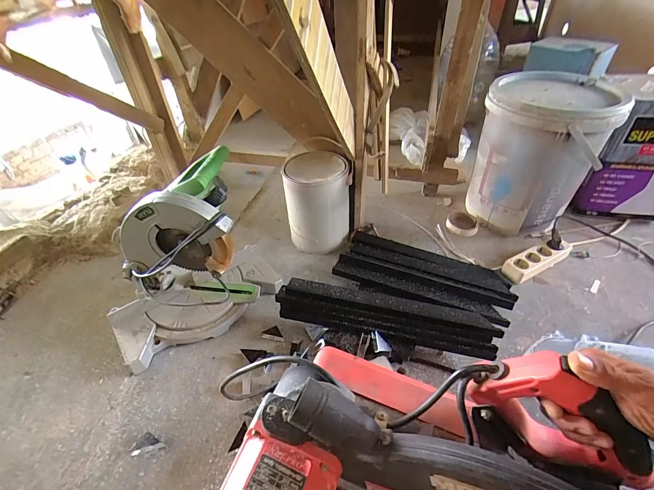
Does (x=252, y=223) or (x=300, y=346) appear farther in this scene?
(x=252, y=223)

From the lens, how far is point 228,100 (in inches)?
35.32

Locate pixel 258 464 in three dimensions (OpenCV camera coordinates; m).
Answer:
(-0.066, 0.213, 0.320)

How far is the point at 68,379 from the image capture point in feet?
2.191

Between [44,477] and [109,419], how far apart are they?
11.0 cm

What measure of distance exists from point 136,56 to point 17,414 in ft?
2.693

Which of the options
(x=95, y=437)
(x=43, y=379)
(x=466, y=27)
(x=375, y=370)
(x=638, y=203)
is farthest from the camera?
(x=638, y=203)

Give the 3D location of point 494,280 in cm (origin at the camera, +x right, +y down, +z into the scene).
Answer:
(40.6, 8.8, 80.1)

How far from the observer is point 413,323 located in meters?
0.671

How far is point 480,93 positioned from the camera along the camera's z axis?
4.398ft

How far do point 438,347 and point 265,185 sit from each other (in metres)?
0.824

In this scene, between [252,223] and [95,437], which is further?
[252,223]

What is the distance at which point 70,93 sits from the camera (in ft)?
2.260

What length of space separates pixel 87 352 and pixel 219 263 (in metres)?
0.345

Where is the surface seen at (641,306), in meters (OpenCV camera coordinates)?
(0.709, 0.140, 0.743)

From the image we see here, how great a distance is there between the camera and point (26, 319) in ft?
2.546

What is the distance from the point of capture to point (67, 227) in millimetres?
929

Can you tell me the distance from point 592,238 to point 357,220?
25.65 inches

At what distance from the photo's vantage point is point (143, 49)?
82.9cm

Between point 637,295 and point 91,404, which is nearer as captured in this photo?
point 91,404

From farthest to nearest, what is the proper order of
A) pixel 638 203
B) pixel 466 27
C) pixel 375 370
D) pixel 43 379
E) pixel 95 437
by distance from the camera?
pixel 638 203 → pixel 466 27 → pixel 43 379 → pixel 95 437 → pixel 375 370

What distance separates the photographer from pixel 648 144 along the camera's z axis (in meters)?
0.809

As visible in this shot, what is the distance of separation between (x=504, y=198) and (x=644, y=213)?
43.0 cm
